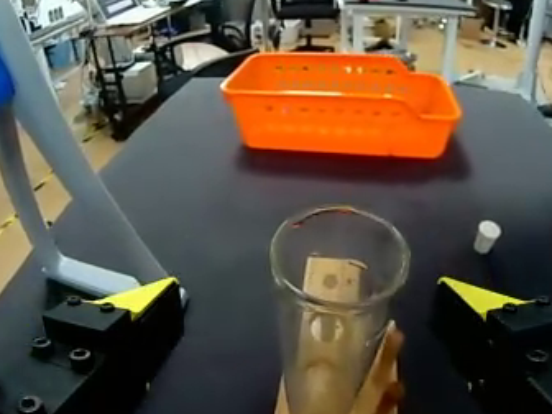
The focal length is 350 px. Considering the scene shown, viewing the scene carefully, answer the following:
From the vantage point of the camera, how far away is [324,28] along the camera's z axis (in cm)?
348.4

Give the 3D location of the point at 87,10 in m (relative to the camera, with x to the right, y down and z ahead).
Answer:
(-1.456, -1.389, 2.027)

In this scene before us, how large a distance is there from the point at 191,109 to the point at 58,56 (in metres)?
4.582

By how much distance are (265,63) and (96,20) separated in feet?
7.907

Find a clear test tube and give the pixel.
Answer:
(335, 312)

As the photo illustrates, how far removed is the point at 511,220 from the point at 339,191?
196 millimetres

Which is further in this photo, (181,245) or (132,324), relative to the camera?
(181,245)

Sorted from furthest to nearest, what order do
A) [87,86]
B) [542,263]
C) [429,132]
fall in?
[87,86] → [429,132] → [542,263]

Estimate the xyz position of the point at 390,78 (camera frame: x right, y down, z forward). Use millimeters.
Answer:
(169, -189, 472)

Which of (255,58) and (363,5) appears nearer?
(255,58)

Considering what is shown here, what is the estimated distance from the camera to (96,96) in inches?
96.40

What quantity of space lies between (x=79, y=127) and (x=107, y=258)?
2.511 m

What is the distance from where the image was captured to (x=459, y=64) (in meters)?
2.747

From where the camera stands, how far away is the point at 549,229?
0.960 feet

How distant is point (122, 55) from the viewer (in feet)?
7.968

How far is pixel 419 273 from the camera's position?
28.5cm

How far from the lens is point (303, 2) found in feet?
8.986

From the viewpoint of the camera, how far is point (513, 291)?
0.251 m
